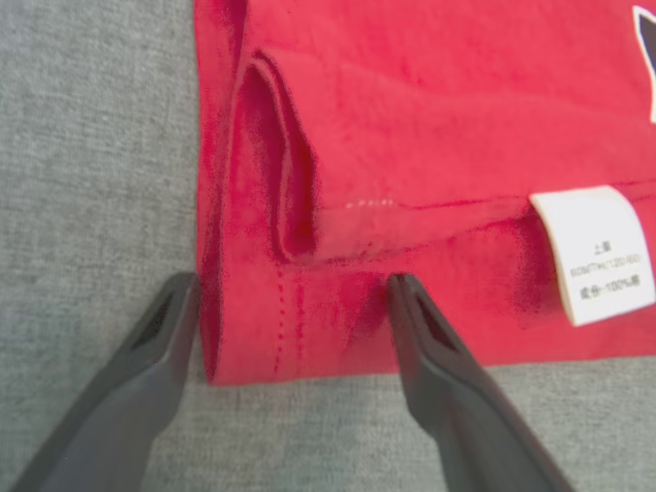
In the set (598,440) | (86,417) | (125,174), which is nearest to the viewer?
(86,417)

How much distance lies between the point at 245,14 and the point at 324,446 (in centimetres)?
9.5

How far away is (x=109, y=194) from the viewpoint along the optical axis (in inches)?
3.47

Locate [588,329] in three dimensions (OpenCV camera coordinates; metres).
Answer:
(0.070, 0.023, 0.134)

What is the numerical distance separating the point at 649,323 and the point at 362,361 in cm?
8.9

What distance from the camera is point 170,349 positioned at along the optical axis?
0.076m

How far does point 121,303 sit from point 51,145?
33mm

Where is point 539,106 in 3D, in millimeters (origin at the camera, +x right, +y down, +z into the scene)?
(56, -37, 133)

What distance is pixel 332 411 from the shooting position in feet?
0.339

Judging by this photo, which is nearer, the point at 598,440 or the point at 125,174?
the point at 125,174

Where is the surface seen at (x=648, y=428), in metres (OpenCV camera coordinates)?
(0.096, 0.055, 0.146)

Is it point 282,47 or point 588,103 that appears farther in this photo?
point 588,103

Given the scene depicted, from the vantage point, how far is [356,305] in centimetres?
10.5

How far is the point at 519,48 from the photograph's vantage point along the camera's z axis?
0.138 metres

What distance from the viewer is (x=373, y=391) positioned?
0.108 m

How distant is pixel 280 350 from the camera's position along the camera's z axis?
0.097 m

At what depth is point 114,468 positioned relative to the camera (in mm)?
64

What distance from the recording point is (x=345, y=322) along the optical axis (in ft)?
0.340

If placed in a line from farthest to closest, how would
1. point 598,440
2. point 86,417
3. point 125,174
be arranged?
point 598,440 → point 125,174 → point 86,417

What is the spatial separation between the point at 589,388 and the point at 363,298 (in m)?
0.077

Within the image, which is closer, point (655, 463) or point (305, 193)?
point (305, 193)

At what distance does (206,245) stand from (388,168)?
0.145ft

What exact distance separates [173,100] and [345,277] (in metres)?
0.052
